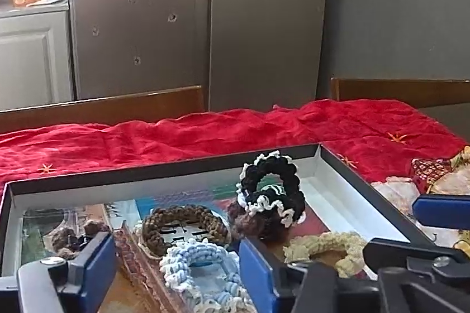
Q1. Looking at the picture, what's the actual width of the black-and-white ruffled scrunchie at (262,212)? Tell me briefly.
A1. About 60 mm.

